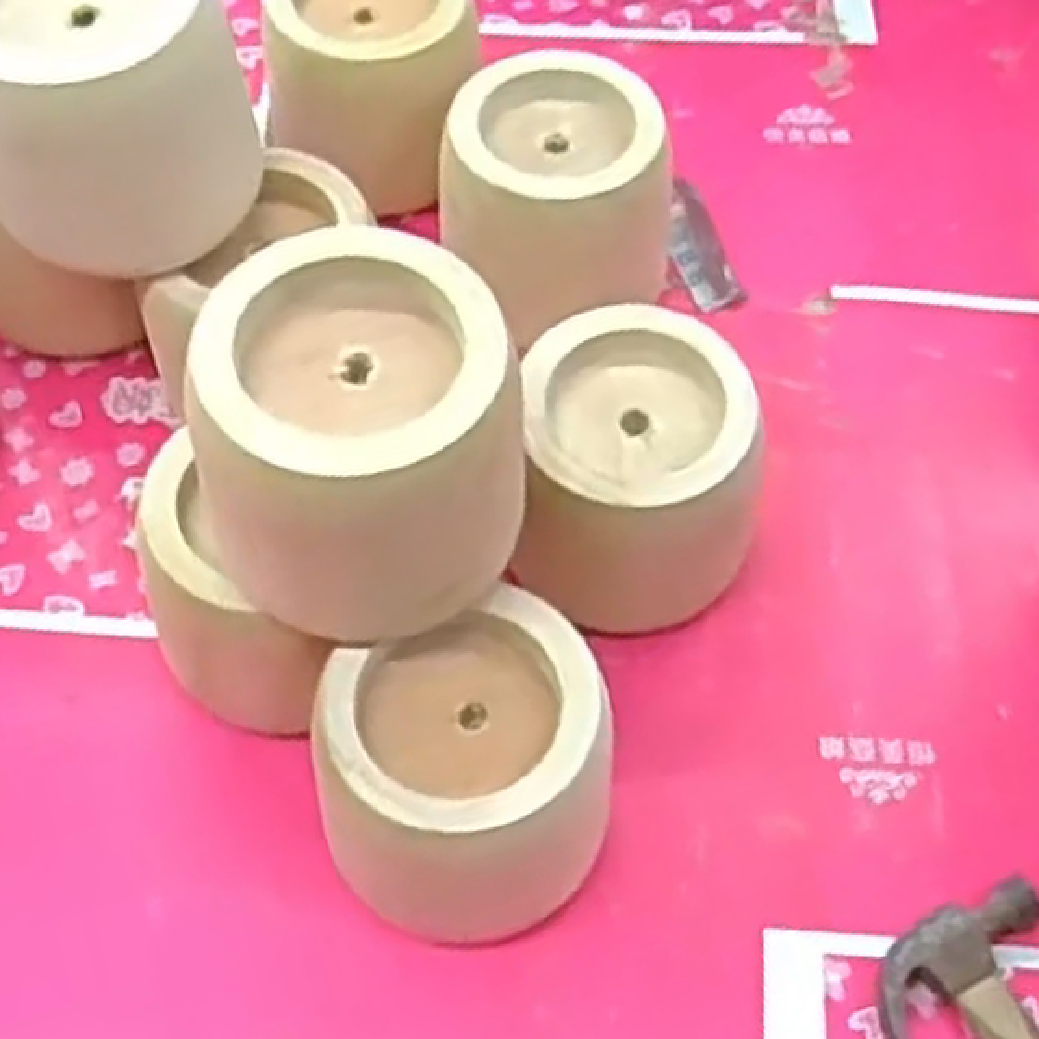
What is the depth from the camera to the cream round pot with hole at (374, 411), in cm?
58.8
